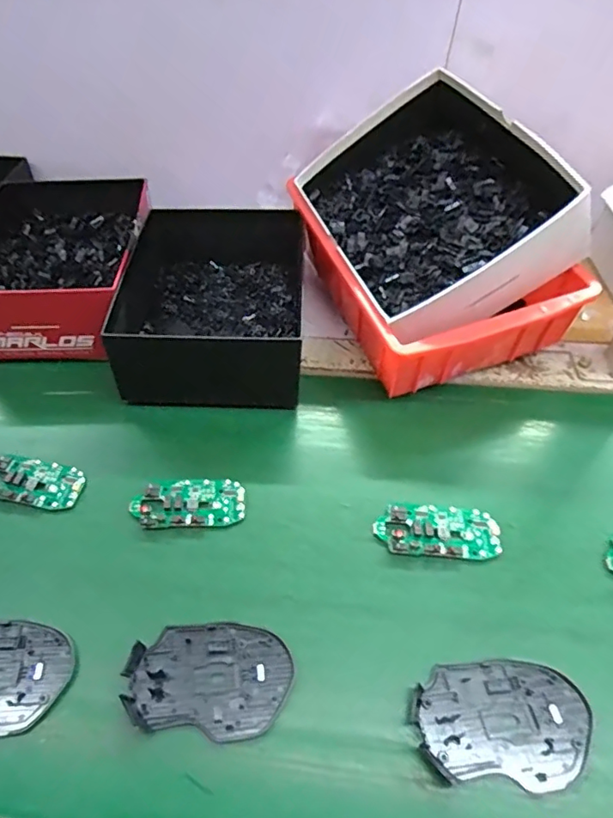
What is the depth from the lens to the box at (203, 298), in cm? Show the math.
Edges: (102, 330), (301, 329)
Actual size parallel to the image plane ≈ 21.6 cm
Size in the image = √((301 − 102)² + (330 − 329)²) = 199 px
Focal length ≈ 520 px
Depth = focal length × actual size / size in the image = 520 × 21.6 / 199 = 56.4 cm
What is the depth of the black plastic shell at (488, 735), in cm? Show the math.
Edges: (408, 721), (592, 721)
Actual size parallel to the image plane ≈ 12.2 cm
Size in the image = 592 − 408 = 184 px
Depth = focal length × actual size / size in the image = 520 × 12.2 / 184 = 34.5 cm
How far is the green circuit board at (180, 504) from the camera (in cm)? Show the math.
Edges: (128, 505), (245, 502)
Actual size parallel to the image plane ≈ 10.2 cm
Size in the image = √((245 − 128)² + (505 − 502)²) = 117 px
Depth = focal length × actual size / size in the image = 520 × 10.2 / 117 = 45.3 cm
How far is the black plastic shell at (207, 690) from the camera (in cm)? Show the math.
Edges: (120, 674), (294, 674)
Actual size parallel to the image plane ≈ 12.3 cm
Size in the image = 294 − 120 = 174 px
Depth = focal length × actual size / size in the image = 520 × 12.3 / 174 = 36.8 cm
